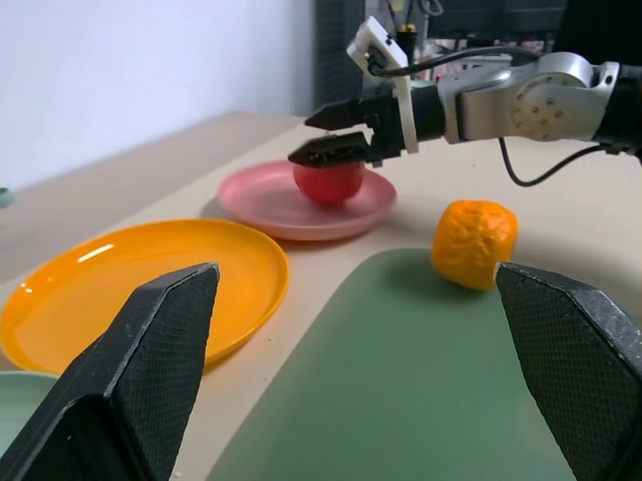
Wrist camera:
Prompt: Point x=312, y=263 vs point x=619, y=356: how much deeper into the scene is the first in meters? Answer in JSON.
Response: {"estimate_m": 0.287}

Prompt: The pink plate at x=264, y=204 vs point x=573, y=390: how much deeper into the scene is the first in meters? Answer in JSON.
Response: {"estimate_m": 0.365}

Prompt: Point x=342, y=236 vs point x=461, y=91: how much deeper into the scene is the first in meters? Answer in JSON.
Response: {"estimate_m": 0.072}

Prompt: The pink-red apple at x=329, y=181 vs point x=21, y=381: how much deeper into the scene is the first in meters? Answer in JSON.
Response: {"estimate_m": 0.191}

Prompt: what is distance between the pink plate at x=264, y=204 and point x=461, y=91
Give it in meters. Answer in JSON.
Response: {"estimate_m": 0.228}

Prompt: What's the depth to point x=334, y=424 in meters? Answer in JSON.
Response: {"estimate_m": 0.208}

